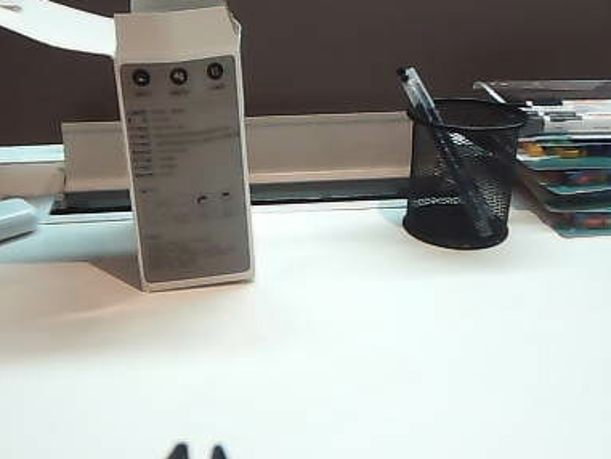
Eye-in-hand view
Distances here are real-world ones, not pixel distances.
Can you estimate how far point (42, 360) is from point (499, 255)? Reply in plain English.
In the real scene, point (499, 255) and point (42, 360) are separated by 334 millimetres, point to point.
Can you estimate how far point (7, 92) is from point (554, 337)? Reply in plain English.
In the real scene, point (554, 337) and point (7, 92) are separated by 540 millimetres, point to point.
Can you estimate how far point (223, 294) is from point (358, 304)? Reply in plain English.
In the real scene, point (358, 304) and point (223, 294) are separated by 92 millimetres, point to point.
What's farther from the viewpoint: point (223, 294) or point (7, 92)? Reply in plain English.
Checking point (223, 294) against point (7, 92), the farther from the camera turns out to be point (7, 92).
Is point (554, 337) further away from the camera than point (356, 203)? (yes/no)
No.
